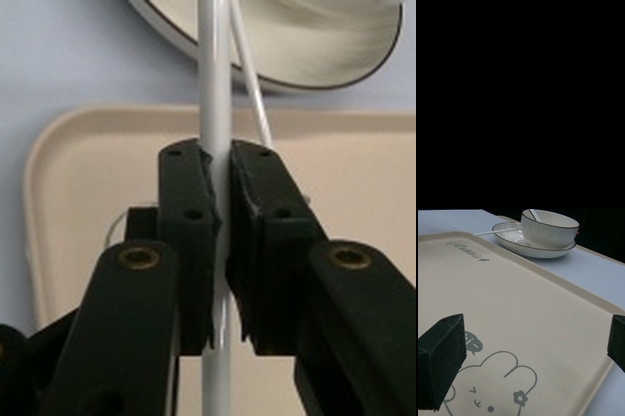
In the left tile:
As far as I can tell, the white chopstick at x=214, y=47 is 113 millimeters from the camera.
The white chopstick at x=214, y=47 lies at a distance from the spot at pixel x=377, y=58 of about 166 millimeters.
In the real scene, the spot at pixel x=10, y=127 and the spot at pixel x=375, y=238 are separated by 177 millimeters, point to point.
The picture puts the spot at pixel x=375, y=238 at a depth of 251 millimeters.
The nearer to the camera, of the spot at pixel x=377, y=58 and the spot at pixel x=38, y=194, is the spot at pixel x=38, y=194.
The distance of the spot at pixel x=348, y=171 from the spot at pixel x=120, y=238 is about 128 millimeters.
